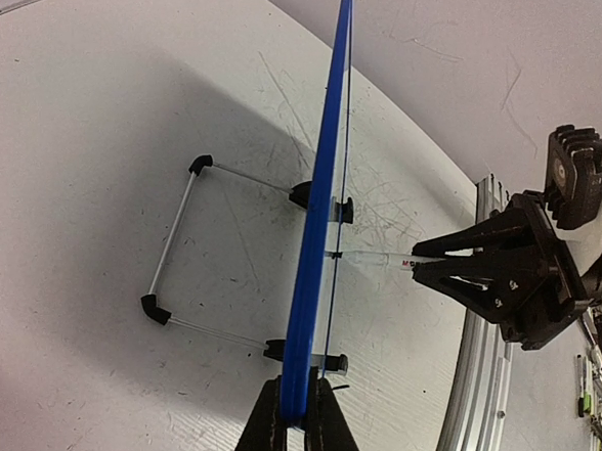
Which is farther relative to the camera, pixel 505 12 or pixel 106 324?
pixel 505 12

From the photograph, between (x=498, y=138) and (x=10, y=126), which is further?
(x=498, y=138)

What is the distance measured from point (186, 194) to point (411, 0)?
505 millimetres

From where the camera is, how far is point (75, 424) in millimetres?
170

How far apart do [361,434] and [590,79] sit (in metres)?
0.656

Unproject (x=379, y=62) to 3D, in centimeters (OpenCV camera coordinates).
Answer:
(14.8, -30.4, 59.4)

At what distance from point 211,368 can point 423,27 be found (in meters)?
0.601

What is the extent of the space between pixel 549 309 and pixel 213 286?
9.62 inches

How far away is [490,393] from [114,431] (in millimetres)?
416

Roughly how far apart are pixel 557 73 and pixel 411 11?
0.936 feet

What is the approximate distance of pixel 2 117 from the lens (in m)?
0.224

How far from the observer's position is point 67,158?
0.248 m

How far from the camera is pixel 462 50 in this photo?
0.515 metres

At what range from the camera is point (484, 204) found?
0.589 m

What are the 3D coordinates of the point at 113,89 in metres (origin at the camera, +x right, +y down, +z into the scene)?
(-0.193, -0.138, 0.303)

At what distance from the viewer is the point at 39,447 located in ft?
0.487

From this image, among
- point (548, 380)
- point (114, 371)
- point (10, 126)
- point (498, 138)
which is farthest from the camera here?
point (498, 138)

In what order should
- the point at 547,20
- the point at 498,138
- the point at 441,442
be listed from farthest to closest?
the point at 498,138 → the point at 547,20 → the point at 441,442

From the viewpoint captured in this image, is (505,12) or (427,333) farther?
(505,12)

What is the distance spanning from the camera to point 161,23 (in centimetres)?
38.5

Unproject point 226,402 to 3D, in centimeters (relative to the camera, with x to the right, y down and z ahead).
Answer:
(-5.5, 13.2, 23.3)

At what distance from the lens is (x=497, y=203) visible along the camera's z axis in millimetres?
599

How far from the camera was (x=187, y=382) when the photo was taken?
0.225m
